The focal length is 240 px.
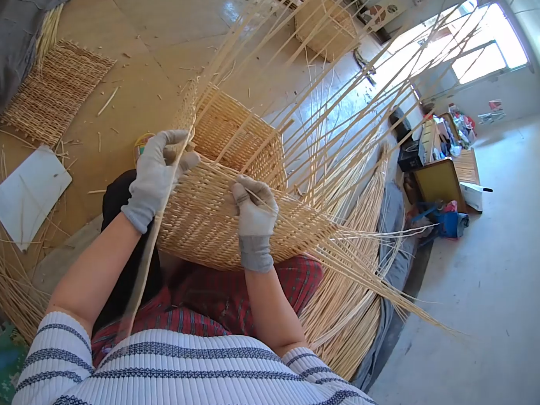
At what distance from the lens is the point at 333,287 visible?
3.630 ft

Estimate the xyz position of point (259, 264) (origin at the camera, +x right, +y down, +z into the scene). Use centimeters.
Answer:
(-1.6, 10.8, 40.8)

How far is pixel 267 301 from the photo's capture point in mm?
402

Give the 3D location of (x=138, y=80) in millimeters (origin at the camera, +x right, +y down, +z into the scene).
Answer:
(-566, -548, 844)

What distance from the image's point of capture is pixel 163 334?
24.6 cm

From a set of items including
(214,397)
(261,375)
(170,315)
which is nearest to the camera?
(214,397)

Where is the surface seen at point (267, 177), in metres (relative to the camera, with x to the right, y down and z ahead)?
(-0.010, -0.090, 0.879)

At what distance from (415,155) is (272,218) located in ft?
6.901

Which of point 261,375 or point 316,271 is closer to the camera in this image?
point 261,375

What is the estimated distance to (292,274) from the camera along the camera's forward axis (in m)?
0.600

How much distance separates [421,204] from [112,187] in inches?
102.92

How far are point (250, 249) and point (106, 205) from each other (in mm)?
295

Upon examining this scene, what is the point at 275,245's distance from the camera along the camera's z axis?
0.617m

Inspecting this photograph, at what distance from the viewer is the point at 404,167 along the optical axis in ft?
6.928

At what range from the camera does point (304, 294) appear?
23.18 inches

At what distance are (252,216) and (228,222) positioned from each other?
0.144m

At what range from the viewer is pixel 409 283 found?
179.6 centimetres

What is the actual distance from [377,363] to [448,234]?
54.13 inches

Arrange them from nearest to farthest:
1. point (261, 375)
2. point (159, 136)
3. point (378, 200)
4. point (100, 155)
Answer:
1. point (261, 375)
2. point (159, 136)
3. point (100, 155)
4. point (378, 200)

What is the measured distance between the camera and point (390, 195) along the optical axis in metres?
1.811

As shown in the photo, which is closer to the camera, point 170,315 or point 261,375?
point 261,375

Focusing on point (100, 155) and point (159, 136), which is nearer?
point (159, 136)

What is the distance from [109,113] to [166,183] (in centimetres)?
71.0
